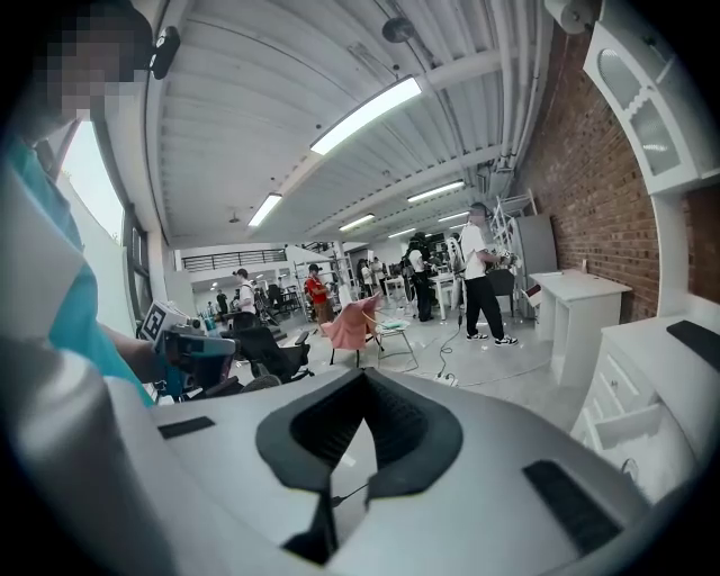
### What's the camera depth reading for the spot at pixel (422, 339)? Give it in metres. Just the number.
2.42

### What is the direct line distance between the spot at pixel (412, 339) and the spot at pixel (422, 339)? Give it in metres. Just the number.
0.16

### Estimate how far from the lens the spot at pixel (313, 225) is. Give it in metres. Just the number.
4.63

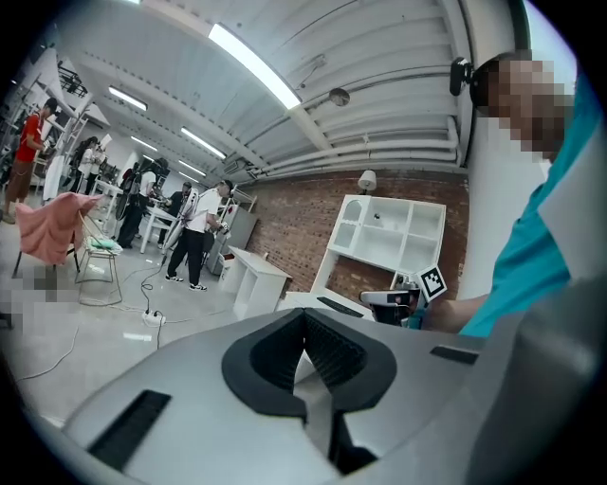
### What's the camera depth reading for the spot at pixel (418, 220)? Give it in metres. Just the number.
1.17

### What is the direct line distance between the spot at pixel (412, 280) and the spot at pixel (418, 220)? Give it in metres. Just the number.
1.31

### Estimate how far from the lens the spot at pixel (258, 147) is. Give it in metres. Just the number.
2.76

